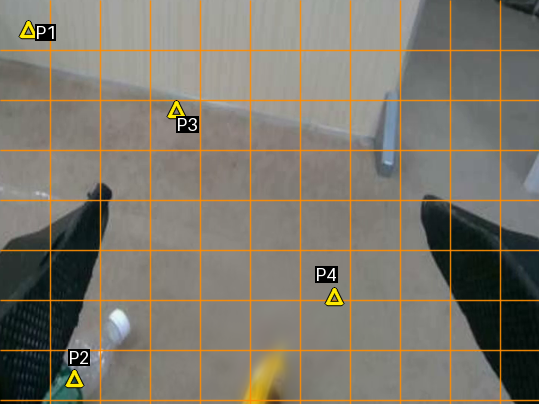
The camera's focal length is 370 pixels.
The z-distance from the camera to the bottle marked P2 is 40 centimetres.
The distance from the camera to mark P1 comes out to 94 centimetres.
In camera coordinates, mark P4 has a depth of 63 centimetres.
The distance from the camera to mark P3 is 97 centimetres.
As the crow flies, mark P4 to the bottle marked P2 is 40 centimetres.
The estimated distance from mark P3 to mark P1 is 43 centimetres.
